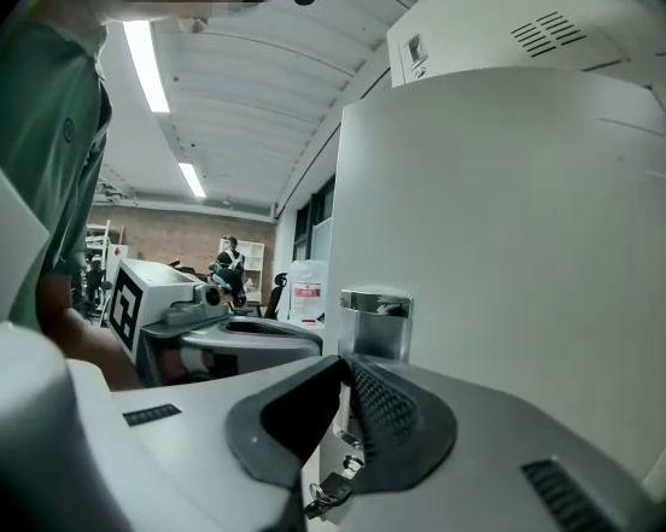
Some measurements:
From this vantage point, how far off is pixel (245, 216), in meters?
4.047
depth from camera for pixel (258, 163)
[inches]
100.8
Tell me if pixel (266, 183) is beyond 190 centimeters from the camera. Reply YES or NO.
YES.
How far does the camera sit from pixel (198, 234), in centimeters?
376.3
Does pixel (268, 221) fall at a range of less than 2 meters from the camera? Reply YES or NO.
NO.
